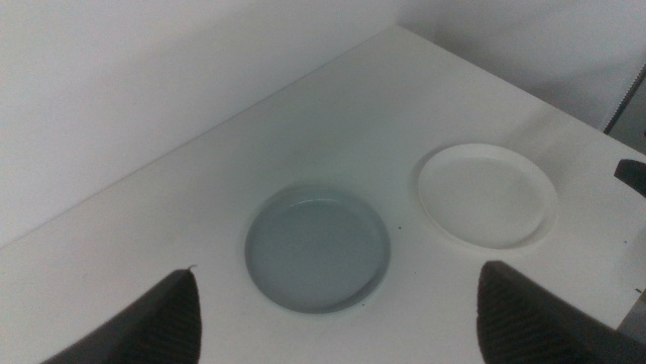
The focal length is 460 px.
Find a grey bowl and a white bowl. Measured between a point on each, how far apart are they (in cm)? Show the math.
Grey bowl: pixel (317, 248), depth ≈ 59.5 cm
White bowl: pixel (488, 194), depth ≈ 63.7 cm
Difference in the image plane ≈ 24.6 cm
Depth difference = 63.7 - 59.5 = 4.2 cm
Distance = √(difference in the image plane² + depth difference²) = √(24.6² + 4.2²) = 25.0 cm
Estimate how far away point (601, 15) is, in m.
0.761
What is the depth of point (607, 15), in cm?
75.4
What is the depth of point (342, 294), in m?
0.552
